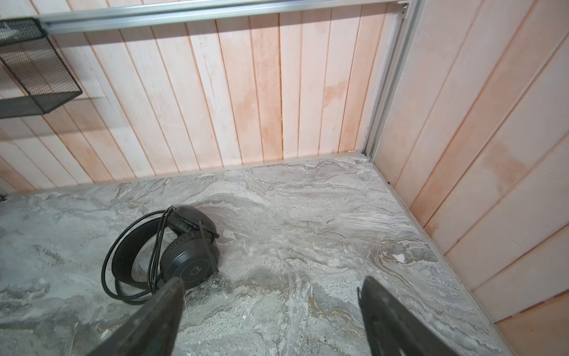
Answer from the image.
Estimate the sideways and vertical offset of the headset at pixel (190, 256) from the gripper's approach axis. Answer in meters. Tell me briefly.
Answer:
Shift 0.128 meters to the left and 0.174 meters down.
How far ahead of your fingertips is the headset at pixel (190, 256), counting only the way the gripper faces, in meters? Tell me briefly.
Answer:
Around 0.177 meters forward.
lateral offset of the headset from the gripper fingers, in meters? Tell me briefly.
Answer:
Roughly 0.128 meters to the left for the headset.
